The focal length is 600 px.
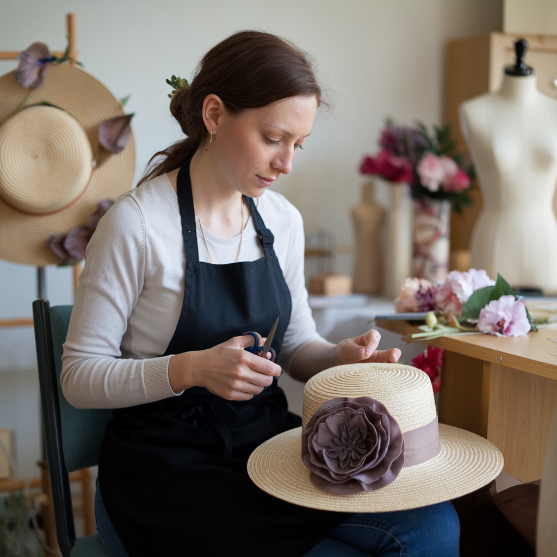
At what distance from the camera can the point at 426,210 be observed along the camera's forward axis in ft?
7.06

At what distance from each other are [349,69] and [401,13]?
327 millimetres

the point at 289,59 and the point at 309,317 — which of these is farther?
the point at 309,317

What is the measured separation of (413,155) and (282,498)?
1.69m

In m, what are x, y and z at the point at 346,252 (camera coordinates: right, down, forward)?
(0.29, -0.11, 2.50)

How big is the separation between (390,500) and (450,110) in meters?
2.10

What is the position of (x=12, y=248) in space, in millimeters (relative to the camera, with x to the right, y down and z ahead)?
(-669, -76, 1500)

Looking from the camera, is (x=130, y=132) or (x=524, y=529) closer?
(x=524, y=529)

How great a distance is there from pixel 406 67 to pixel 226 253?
170 cm

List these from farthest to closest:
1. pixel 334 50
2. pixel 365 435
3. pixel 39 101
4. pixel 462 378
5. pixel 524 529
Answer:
pixel 334 50
pixel 39 101
pixel 462 378
pixel 524 529
pixel 365 435

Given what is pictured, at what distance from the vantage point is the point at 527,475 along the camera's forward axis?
1133 mm

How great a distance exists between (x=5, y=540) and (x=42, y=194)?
100 cm

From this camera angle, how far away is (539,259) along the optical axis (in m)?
1.64

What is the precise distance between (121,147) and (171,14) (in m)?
0.80

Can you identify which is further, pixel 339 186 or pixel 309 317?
pixel 339 186

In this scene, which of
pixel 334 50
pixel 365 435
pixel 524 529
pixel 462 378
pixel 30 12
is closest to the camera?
pixel 365 435

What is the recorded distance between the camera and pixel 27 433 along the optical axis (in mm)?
2070

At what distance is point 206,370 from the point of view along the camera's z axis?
90 centimetres

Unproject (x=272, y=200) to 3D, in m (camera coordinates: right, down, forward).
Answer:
(-0.01, -0.16, 1.26)

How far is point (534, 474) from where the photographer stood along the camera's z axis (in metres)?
1.13

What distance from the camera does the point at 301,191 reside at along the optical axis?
2387mm

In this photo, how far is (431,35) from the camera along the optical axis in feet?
8.15

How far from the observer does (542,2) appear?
86.4 inches
